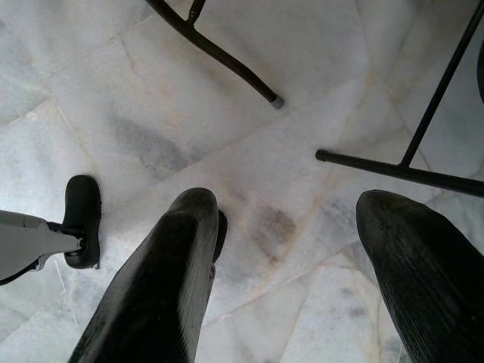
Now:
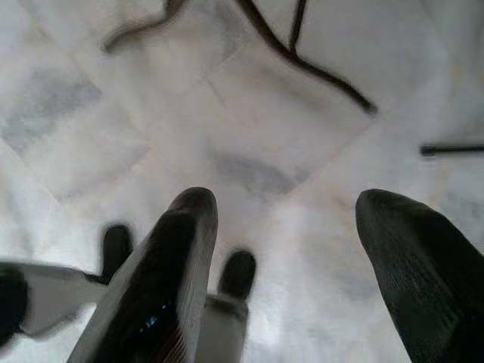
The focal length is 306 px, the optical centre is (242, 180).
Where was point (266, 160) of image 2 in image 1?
[165, 134]
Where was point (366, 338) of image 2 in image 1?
[226, 317]
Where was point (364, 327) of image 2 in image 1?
[227, 307]
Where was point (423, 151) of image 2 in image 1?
[317, 154]
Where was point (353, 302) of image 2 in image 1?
[221, 284]
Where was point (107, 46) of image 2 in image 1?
out of view
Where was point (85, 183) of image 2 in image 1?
out of view
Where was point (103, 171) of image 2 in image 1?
out of view
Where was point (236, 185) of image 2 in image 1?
[131, 153]
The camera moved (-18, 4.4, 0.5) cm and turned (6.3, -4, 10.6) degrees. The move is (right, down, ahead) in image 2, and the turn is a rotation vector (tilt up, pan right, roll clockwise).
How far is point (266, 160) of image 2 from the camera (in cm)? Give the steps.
In image 1: (165, 134)
Lens distortion: small
Corrected for the turn = (165, 134) rotated by (-6.3, 4, -10.6) degrees = (184, 181)
Parallax in x = 184 - 266 = -82 px
Pixels from centre = 184 - 242 = -58 px
Depth = (focal length * move right - pixels from centre * move ahead) / parallax = (306 * (-18) - (-58) * 0.5) / (-82) = (-5508 - (-29)) / (-82) = -5479 / (-82) = 66.8 cm
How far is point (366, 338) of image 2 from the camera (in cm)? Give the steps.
In image 1: (226, 317)
Lens distortion: small
Corrected for the turn = (226, 317) rotated by (-6.3, 4, -10.6) degrees = (277, 358)
Parallax in x = 277 - 366 = -89 px
Pixels from centre = 277 - 242 = 35 px
Depth = (focal length * move right - pixels from centre * move ahead) / parallax = (306 * (-18) - 35 * 0.5) / (-89) = (-5508 - 17.5) / (-89) = -5525.5 / (-89) = 62.1 cm
